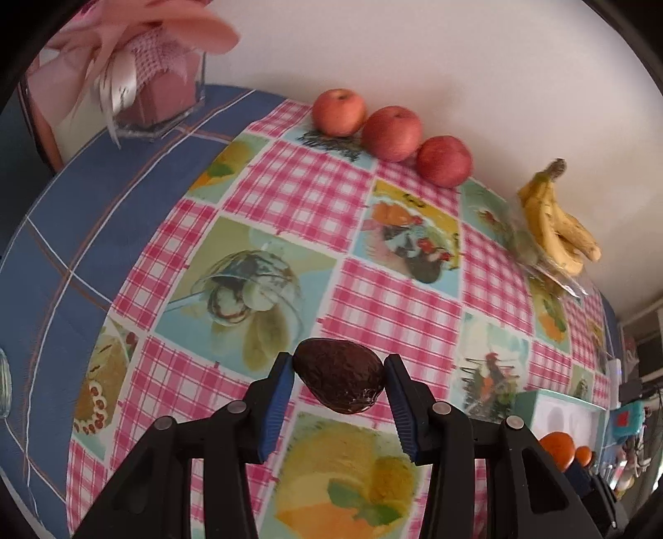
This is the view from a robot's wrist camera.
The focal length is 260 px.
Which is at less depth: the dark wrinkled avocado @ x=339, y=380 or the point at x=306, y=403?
the dark wrinkled avocado @ x=339, y=380
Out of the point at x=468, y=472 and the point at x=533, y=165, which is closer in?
the point at x=468, y=472
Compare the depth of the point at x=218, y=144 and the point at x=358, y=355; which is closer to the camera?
the point at x=358, y=355
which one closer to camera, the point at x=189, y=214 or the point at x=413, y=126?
the point at x=189, y=214
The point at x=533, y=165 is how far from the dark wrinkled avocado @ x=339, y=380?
around 43.7 centimetres
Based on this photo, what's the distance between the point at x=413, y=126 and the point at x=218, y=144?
around 23.4 centimetres
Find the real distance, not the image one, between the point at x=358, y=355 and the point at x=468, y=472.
around 7.1 centimetres
